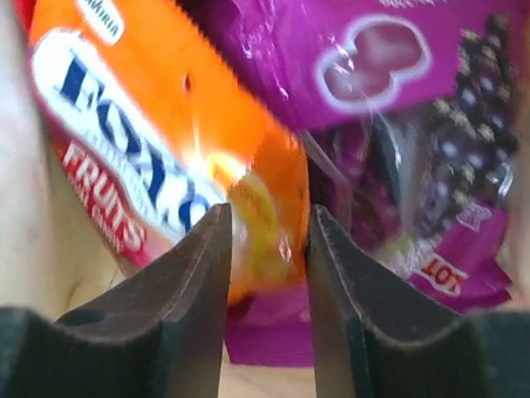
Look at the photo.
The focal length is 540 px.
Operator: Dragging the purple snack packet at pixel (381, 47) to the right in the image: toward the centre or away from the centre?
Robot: away from the centre
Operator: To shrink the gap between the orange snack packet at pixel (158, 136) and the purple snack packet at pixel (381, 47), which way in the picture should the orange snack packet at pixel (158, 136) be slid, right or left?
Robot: right
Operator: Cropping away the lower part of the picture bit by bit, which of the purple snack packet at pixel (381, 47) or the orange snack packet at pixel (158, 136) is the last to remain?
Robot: the purple snack packet
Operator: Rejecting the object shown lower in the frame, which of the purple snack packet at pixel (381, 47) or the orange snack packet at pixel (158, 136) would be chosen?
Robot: the purple snack packet
